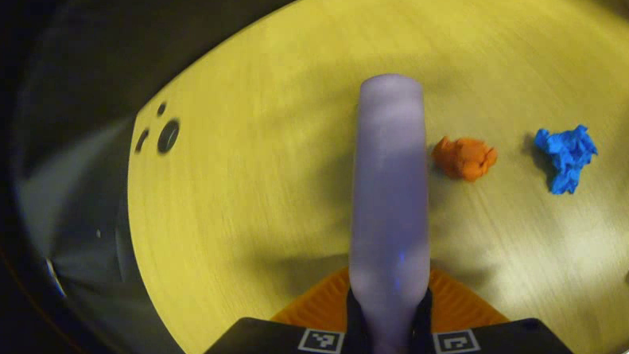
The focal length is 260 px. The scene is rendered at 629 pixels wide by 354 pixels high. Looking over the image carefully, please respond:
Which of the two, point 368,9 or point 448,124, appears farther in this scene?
point 368,9

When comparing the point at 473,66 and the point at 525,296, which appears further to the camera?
the point at 473,66

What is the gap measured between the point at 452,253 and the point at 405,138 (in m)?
0.09

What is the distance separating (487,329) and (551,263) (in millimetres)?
103

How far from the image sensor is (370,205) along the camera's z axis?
0.11 metres

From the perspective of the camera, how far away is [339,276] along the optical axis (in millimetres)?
130

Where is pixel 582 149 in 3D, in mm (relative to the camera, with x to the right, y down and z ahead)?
(164, -15, 91)

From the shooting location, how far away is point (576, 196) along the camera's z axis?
10.2cm

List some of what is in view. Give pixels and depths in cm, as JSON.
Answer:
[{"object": "orange scrap", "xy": [464, 158], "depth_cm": 12.6}, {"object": "tabletop", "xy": [259, 196], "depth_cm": 20.6}, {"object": "broom", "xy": [389, 180], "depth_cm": 11.0}, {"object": "blue scrap", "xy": [567, 157], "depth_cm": 10.0}]

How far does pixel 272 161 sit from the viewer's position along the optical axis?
0.684 feet

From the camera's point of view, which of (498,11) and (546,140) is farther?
(498,11)

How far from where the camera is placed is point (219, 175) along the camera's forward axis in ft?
0.76

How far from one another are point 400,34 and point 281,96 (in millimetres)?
129

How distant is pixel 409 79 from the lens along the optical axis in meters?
0.12

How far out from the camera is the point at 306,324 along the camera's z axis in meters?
0.09

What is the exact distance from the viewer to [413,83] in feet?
0.40

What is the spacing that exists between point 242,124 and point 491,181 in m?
0.22

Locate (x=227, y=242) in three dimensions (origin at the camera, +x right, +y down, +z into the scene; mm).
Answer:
(-80, 65, 212)
